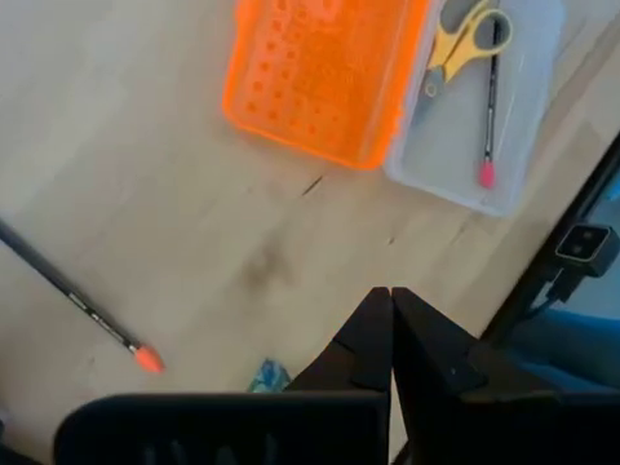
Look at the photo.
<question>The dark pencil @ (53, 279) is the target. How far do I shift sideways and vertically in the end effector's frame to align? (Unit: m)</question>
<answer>Go 0.22 m to the left and 0.07 m down.</answer>
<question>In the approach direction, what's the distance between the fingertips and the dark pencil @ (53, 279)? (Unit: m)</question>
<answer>0.17 m or so.</answer>
